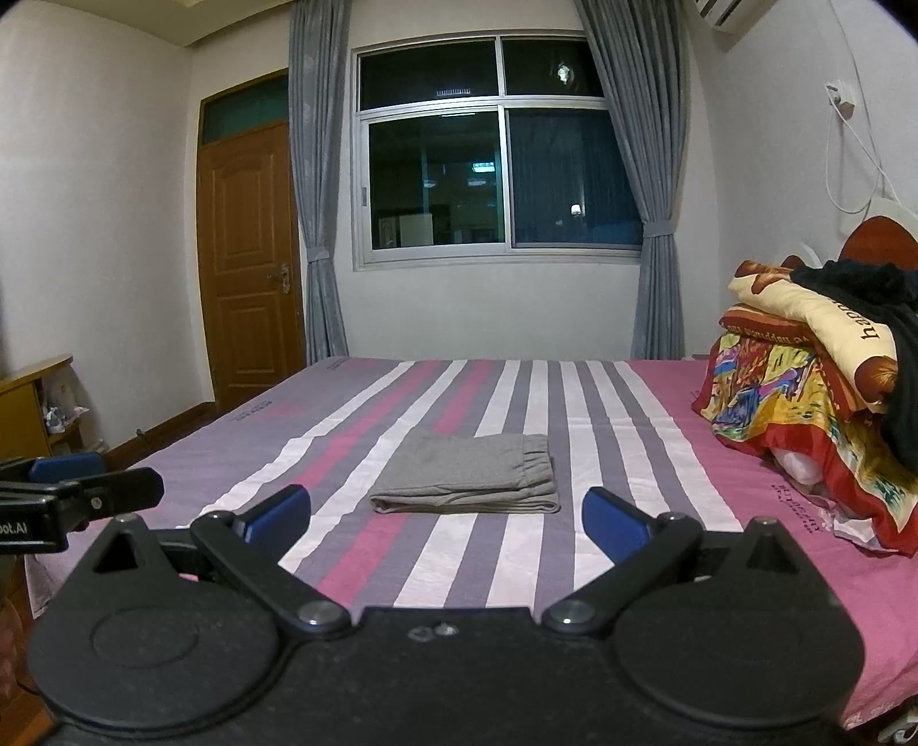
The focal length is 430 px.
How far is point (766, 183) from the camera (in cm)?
130.1
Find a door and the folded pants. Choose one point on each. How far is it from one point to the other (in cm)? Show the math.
Door: at (250, 264), depth ≈ 234.5 cm
Folded pants: at (468, 482), depth ≈ 67.6 cm
Offset across the image ≈ 157.3 cm
Depth offset = 234.5 − 67.6 = 166.9 cm
Straight-line distance = √(offset across the image² + depth offset²) = √(157.3² + 166.9²) = 229.3 cm
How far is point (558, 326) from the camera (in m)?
2.217
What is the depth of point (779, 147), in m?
1.116
